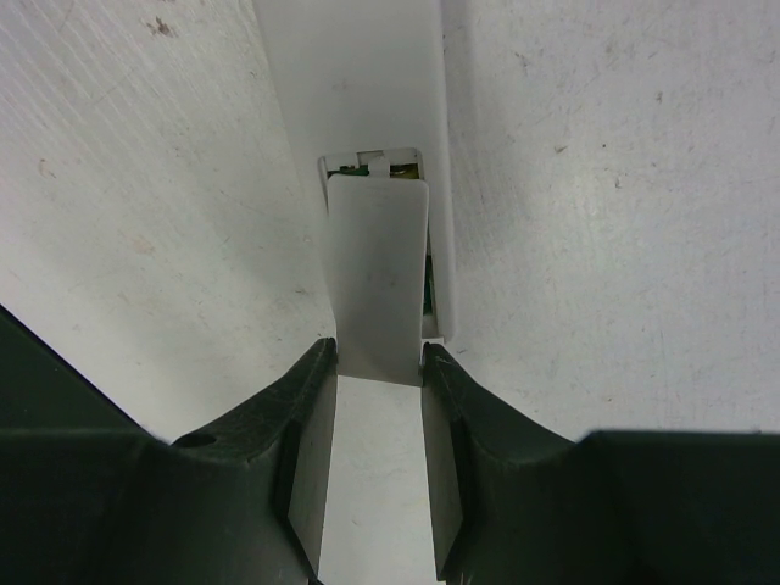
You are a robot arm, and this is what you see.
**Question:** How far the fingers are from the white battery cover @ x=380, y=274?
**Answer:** around 3.5 centimetres

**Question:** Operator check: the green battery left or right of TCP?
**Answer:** right

